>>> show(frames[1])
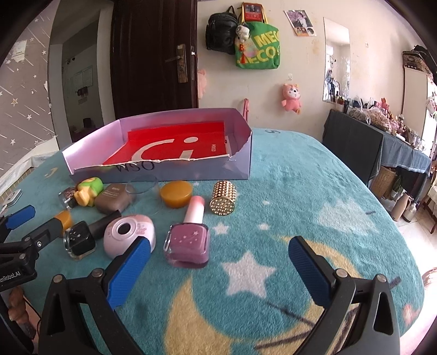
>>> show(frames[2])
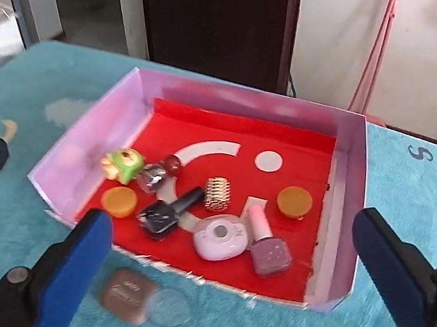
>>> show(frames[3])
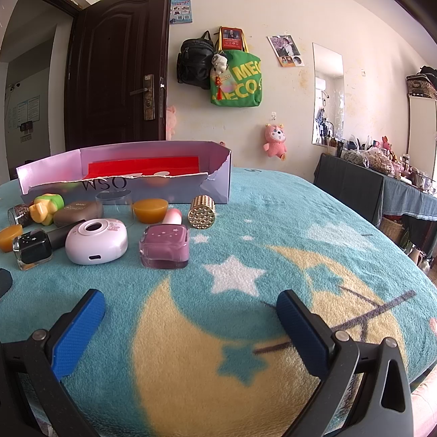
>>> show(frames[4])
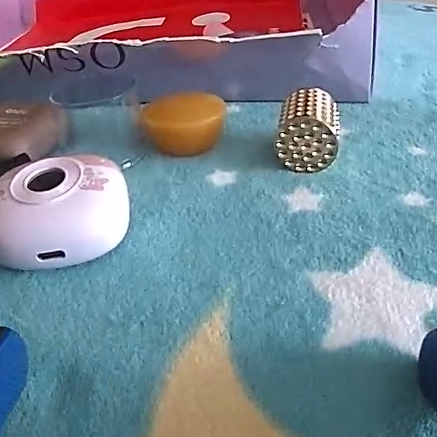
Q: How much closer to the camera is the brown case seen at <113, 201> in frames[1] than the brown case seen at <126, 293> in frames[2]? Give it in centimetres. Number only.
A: 6.3
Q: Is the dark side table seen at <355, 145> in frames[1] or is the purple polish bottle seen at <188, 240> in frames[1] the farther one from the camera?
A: dark side table
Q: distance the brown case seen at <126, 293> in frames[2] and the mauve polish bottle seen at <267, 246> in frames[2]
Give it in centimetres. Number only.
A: 13.5
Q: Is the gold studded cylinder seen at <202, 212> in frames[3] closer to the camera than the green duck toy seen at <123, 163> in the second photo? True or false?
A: True
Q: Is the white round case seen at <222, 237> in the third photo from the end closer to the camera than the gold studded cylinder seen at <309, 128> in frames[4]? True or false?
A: False
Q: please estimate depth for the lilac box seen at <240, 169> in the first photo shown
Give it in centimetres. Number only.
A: 21.4
